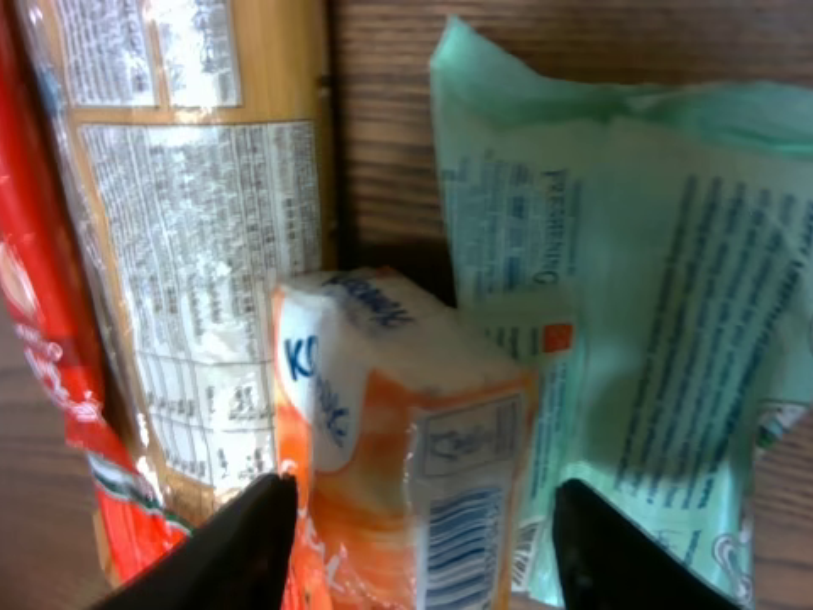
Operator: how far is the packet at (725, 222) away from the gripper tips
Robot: About 6.6 cm straight-line.
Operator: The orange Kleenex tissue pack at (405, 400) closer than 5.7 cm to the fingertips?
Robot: yes
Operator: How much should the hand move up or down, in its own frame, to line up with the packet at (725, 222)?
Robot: It's 4.8 cm up in the gripper's frame.
